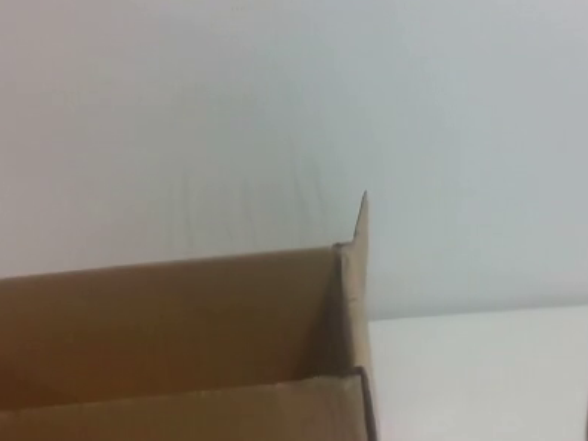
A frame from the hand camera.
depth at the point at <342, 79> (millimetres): 701
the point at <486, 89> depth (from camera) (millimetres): 695
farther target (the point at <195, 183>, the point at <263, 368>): point at <195, 183>
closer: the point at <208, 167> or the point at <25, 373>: point at <25, 373>
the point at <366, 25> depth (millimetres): 680
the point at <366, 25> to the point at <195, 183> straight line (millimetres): 196
